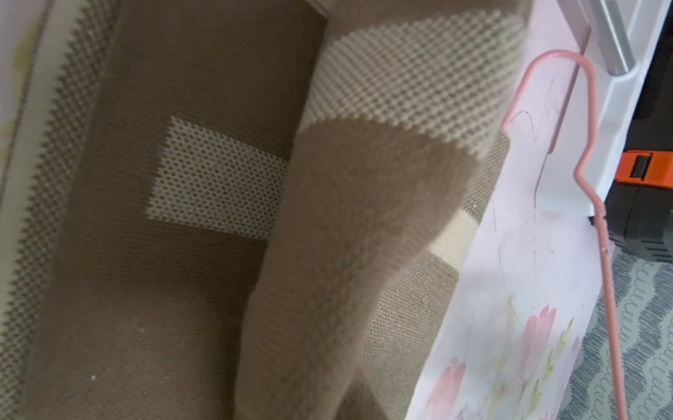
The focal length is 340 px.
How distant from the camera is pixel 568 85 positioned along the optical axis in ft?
1.158

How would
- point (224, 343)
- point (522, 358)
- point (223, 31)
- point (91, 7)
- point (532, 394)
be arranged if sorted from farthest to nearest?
1. point (532, 394)
2. point (522, 358)
3. point (224, 343)
4. point (223, 31)
5. point (91, 7)

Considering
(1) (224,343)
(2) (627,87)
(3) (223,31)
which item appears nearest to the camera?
(3) (223,31)

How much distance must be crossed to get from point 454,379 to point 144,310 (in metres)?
0.290

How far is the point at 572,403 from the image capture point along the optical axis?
2.241 ft

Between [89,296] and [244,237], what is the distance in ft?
0.180

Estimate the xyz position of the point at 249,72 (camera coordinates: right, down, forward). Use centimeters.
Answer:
(-3.1, -4.4, 11.8)

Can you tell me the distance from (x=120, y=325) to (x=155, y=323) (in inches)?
0.44

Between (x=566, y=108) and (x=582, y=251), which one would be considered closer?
(x=566, y=108)

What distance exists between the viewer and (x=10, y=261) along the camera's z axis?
0.086 meters

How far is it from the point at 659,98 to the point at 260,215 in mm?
534

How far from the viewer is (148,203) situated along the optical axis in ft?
0.336

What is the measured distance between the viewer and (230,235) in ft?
0.415

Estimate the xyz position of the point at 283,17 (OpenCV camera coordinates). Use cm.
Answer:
(-1.9, -6.3, 12.3)

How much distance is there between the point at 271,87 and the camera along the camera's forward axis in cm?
12.6

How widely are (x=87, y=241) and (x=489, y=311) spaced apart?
0.334m

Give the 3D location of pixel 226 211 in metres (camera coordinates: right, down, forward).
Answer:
(-0.041, 0.000, 0.123)

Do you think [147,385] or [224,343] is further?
[224,343]

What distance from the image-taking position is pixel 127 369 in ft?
0.353

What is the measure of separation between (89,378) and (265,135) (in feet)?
0.322

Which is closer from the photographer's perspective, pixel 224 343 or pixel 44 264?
pixel 44 264

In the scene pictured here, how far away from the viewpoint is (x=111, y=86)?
9.0 centimetres

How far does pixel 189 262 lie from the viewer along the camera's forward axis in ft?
0.382
